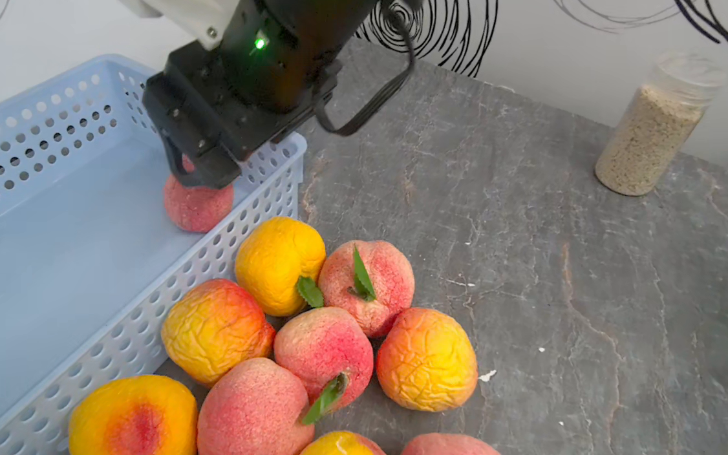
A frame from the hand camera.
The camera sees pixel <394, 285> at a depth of three hundred fifteen millimetres.
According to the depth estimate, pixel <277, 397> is two hundred thirty-nine millimetres from the camera.
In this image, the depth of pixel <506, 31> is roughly six hundred fifty-six millimetres.
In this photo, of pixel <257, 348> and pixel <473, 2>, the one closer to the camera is pixel <257, 348>.
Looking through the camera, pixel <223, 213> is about three hundred ninety-two millimetres away.
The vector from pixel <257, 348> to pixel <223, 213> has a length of one hundred forty-six millimetres.
